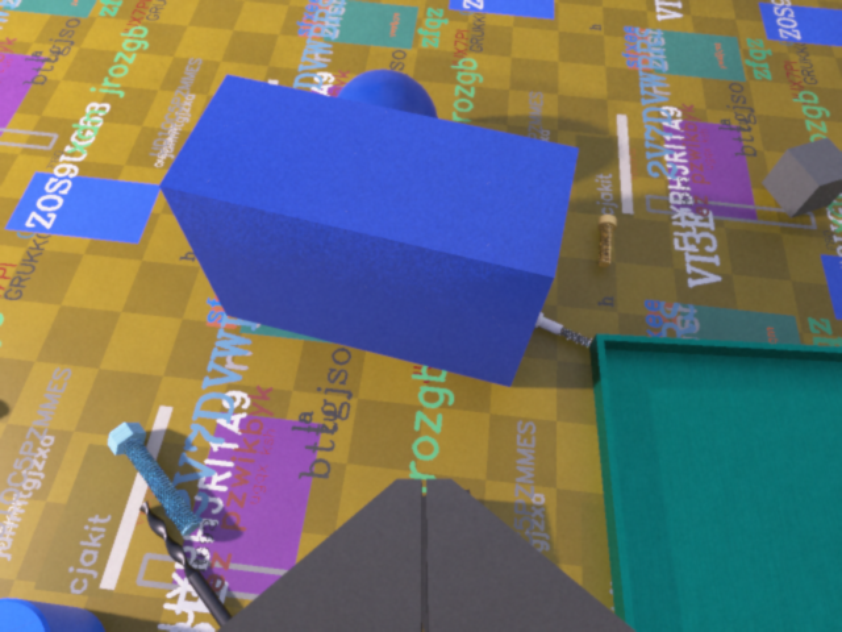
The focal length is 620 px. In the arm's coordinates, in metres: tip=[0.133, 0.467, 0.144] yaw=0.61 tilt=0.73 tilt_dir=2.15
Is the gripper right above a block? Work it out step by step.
Block: pixel (372, 224)
Spot straight below the gripper: (415, 551)
Error right in the image ≈ -0.017 m
Error up in the image ≈ 0.093 m
Image right, in the arm's axes = (cos(yaw), sin(yaw)) = (cos(0.61), sin(0.61)) = (0.820, 0.573)
Image up, in the arm's axes = (-sin(yaw), cos(yaw)) = (-0.573, 0.820)
Move = error right * image right + error up * image up = -0.017 * (0.820, 0.573) + 0.093 * (-0.573, 0.820) = (-0.067, 0.067) m
New position = tip + move = (0.133, 0.467) + (-0.067, 0.067) = (0.066, 0.534) m
Distance to move = sqrt((-0.067)^2 + 0.067^2) = 0.095 m
Lined up (within 0.02 m)? 0.095 >= 0.02, so no
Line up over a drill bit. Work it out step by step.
Drill bit: pixel (190, 570)
Spot straight below the gripper: (415, 551)
Error right in the image ≈ -0.087 m
Error up in the image ≈ -0.005 m
Image right, in the arm's axes = (cos(yaw), sin(yaw)) = (cos(0.61), sin(0.61)) = (0.820, 0.573)
Image up, in the arm's axes = (-sin(yaw), cos(yaw)) = (-0.573, 0.820)
Move = error right * image right + error up * image up = -0.087 * (0.820, 0.573) + (-0.005) * (-0.573, 0.820) = (-0.068, -0.054) m
New position = tip + move = (0.133, 0.467) + (-0.068, -0.054) = (0.065, 0.413) m
Distance to move = sqrt((-0.068)^2 + (-0.054)^2) = 0.087 m
Lined up already (within 0.02 m)? 0.087 >= 0.02, so no
